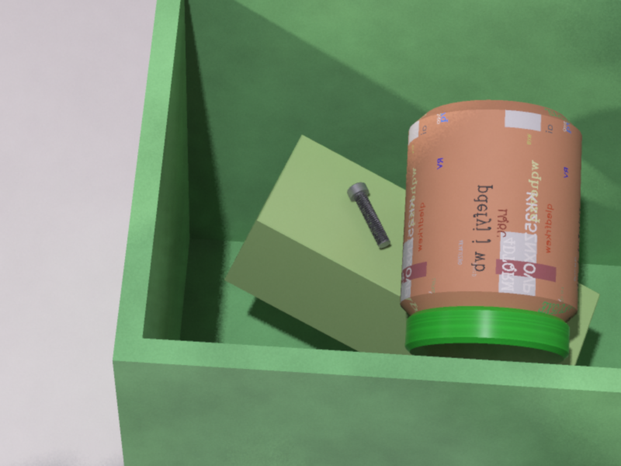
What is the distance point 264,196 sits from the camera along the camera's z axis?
845 millimetres

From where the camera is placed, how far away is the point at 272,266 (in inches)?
29.00

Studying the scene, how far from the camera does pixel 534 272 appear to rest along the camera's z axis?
0.652 m

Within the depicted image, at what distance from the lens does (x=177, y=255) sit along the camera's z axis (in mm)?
784

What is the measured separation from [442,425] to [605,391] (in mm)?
67

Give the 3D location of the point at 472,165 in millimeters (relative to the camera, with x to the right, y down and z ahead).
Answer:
(66, -28, 661)

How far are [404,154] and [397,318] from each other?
11.0cm

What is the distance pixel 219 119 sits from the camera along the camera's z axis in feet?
2.594

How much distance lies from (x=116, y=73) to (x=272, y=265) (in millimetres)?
253

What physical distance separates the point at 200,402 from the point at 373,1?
0.657ft

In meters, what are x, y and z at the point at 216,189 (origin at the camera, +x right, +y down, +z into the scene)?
(-0.049, -0.023, 0.842)

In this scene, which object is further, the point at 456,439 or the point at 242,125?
the point at 242,125

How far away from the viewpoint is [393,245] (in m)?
0.728

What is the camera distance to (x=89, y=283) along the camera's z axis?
2.851 feet

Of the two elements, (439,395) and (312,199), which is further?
(312,199)

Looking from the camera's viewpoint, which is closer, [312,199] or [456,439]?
[456,439]

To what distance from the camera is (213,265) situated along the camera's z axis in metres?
0.875
